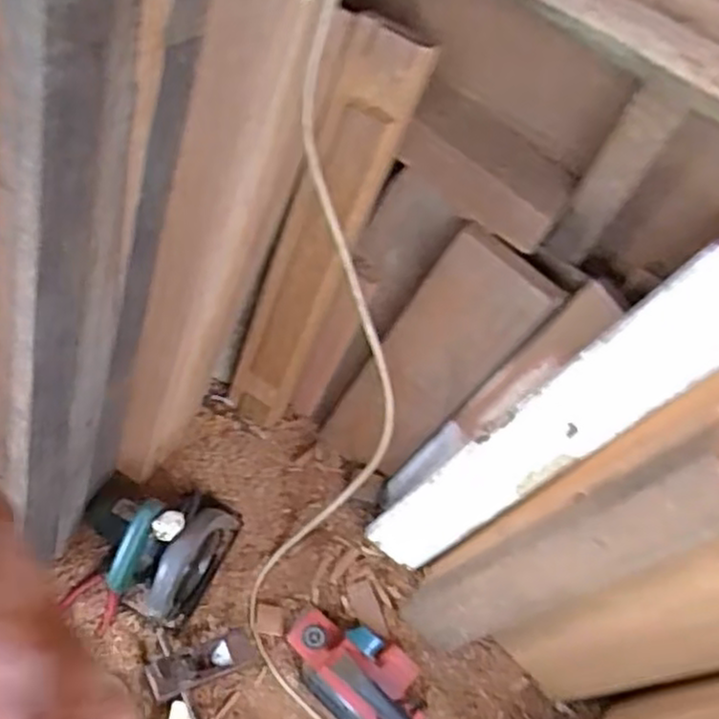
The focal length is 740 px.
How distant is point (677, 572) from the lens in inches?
37.88

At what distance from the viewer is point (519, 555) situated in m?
1.023

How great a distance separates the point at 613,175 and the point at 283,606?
775 millimetres

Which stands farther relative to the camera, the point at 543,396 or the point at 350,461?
the point at 350,461

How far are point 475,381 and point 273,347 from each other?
33.9 cm

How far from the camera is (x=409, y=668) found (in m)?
1.134

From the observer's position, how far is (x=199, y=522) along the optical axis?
1.082 m

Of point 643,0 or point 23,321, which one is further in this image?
point 643,0

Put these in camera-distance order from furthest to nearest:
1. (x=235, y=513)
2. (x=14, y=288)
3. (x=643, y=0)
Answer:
(x=235, y=513) > (x=643, y=0) > (x=14, y=288)

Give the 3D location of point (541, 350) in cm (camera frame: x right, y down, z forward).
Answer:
(24.5, 0.2, 113.9)

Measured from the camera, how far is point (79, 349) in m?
0.890

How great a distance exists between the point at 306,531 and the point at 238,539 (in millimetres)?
121

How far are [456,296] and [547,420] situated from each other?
0.757ft

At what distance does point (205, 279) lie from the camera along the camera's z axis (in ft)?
3.634

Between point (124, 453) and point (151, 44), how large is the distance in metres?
0.625

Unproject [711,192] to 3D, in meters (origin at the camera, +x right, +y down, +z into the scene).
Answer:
(0.413, -0.184, 1.064)

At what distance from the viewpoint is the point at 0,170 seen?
2.220 ft

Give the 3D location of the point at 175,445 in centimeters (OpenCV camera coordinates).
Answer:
(-32.7, 15.3, 125.5)

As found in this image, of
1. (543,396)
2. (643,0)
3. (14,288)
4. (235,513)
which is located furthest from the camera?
(235,513)

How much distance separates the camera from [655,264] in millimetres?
1162

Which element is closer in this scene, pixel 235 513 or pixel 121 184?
pixel 121 184

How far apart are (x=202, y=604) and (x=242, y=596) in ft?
0.237

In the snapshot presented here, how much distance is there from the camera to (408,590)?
4.105ft
